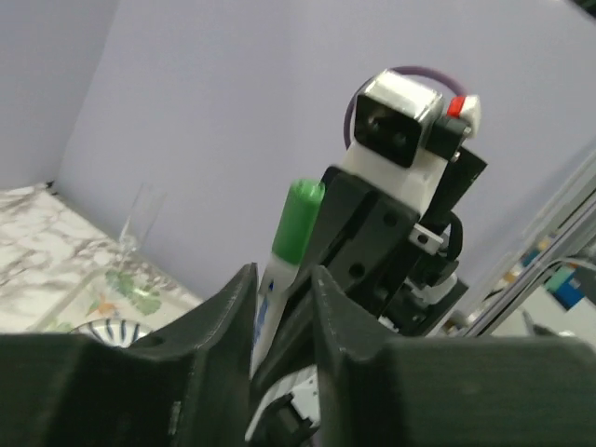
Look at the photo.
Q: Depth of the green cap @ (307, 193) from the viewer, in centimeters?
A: 11.9 centimeters.
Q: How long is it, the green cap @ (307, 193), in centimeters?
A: 3.0 centimeters.
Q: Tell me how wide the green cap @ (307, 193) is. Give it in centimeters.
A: 1.1 centimeters.
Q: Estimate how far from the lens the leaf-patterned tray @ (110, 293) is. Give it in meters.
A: 0.737 meters.
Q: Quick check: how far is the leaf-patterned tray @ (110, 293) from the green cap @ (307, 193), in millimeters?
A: 745 millimeters.
